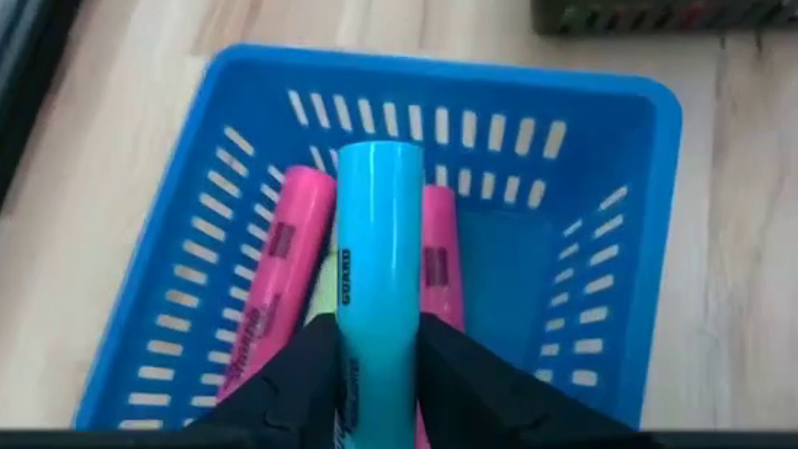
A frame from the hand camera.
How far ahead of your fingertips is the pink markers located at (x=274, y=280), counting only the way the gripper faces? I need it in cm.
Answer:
That'd be 4.0 centimeters.
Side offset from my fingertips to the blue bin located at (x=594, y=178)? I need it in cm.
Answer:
Looks like 5.5 centimeters right.
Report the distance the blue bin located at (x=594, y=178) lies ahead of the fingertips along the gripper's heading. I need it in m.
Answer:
Looks like 0.022 meters.
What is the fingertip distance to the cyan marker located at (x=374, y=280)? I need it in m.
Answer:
It measures 0.024 meters.
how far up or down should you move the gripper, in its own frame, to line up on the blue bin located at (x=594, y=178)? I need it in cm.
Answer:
Move 3.3 centimeters up.
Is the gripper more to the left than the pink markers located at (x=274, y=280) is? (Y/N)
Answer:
N
